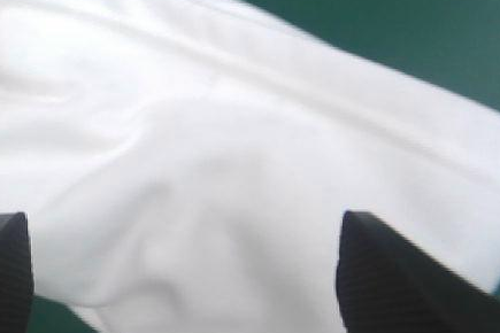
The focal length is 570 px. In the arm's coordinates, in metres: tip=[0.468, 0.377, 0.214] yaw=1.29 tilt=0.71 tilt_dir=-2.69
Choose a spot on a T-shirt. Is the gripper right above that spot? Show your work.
T-shirt: pixel (186, 130)
Spot straight below the gripper: (326, 225)
Offset right in the image ≈ -0.059 m
Offset up in the image ≈ 0.038 m
Image right, in the arm's axes = (cos(yaw), sin(yaw)) = (cos(1.29), sin(1.29)) = (0.277, 0.961)
Image up, in the arm's axes = (-sin(yaw), cos(yaw)) = (-0.961, 0.277)
Move = offset right · image right + offset up · image up = -0.059 · (0.277, 0.961) + 0.038 · (-0.961, 0.277) = (-0.053, -0.046) m
Target = tip + move = (0.468, 0.377) + (-0.053, -0.046) = (0.415, 0.331) m
Distance to move = √((-0.053)² + (-0.046)²) = 0.070 m
Lined up (within 0.02 m)? 0.070 ≥ 0.02, so no
